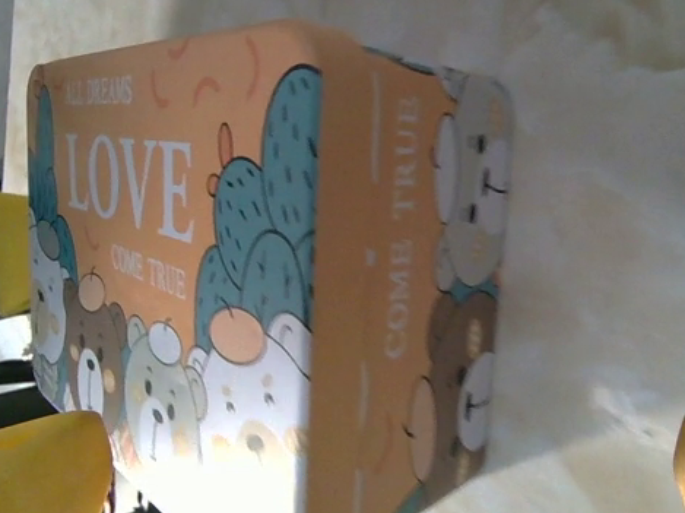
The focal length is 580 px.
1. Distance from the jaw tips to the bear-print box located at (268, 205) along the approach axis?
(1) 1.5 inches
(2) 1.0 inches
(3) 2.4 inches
1
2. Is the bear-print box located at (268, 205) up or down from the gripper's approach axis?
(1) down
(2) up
2
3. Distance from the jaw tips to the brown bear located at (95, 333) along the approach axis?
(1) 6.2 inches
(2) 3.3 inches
2
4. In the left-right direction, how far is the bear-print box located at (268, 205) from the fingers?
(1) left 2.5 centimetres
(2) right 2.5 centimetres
1
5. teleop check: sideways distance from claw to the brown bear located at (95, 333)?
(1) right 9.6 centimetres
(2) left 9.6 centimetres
2
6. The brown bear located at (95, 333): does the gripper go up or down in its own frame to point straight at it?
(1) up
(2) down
2
